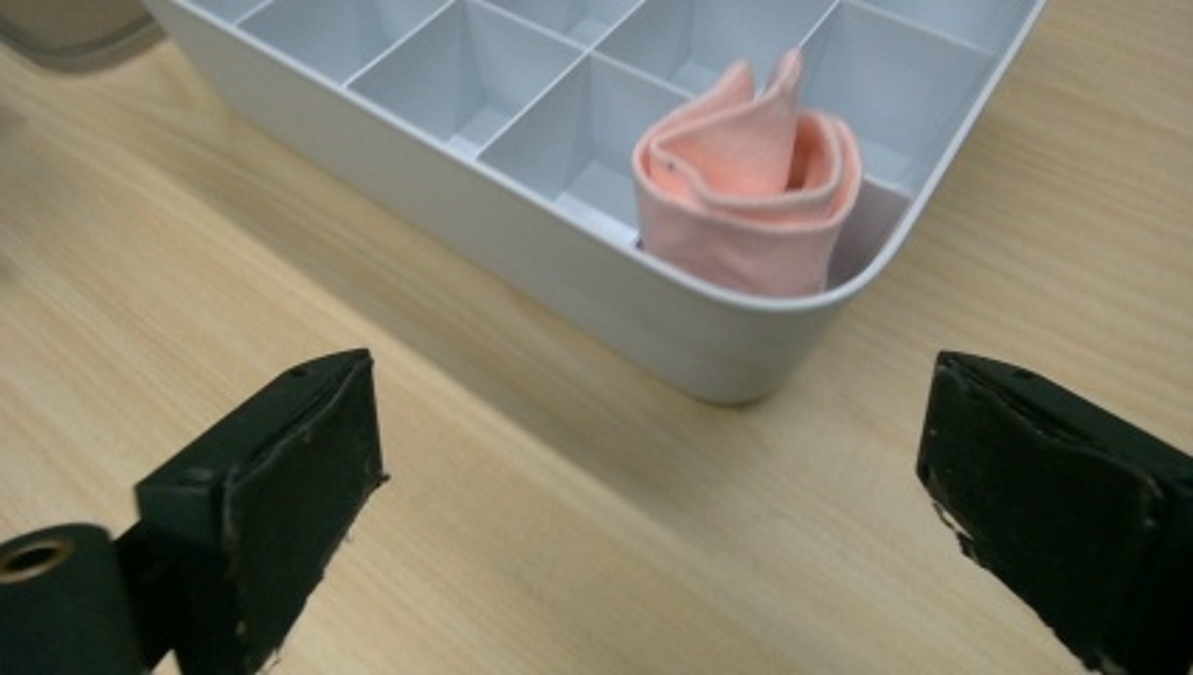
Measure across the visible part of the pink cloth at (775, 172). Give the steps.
True size: about 6.4 cm
Opposite edges: (637, 172), (859, 172)
Size in pixels = 859 - 637 = 222 px
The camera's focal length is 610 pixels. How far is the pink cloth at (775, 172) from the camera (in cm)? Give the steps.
Depth = focal length * true size / size in pixels = 610 * 6.4 / 222 = 17.6 cm
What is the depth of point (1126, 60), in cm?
30.0
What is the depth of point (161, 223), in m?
0.258
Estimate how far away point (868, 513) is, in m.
0.196
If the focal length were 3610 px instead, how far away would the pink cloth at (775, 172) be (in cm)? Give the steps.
Depth = focal length * true size / size in pixels = 3610 * 6.4 / 222 = 104.1 cm
